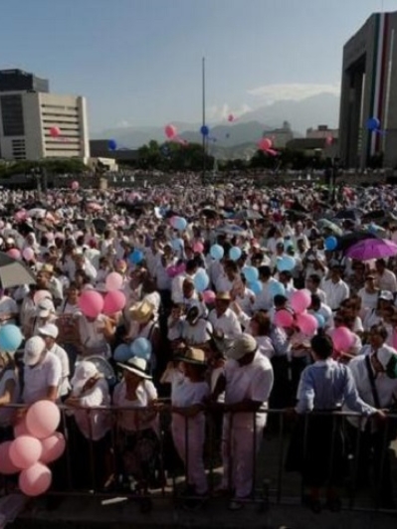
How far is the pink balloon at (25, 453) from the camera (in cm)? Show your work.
Opposite edges: (23, 435), (23, 470)
True span ≈ 24.3 cm
Span in pixels = 470 - 435 = 35 px
Focal length ≈ 460 px
Distance = focal length · true span / span in pixels = 460 · 24.3 / 35 = 319.4 cm
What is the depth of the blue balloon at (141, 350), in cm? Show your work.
Opposite edges: (143, 337), (143, 358)
True span ≈ 19.1 cm
Span in pixels = 358 - 337 = 21 px
Distance = focal length · true span / span in pixels = 460 · 19.1 / 21 = 418.4 cm
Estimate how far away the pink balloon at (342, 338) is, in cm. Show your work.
Opposite edges: (342, 326), (342, 353)
True span ≈ 25.1 cm
Span in pixels = 353 - 326 = 27 px
Distance = focal length · true span / span in pixels = 460 · 25.1 / 27 = 427.6 cm
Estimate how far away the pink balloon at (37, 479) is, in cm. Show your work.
Opposite edges: (35, 462), (35, 496)
True span ≈ 24.4 cm
Span in pixels = 496 - 462 = 34 px
Distance = focal length · true span / span in pixels = 460 · 24.4 / 34 = 330.1 cm
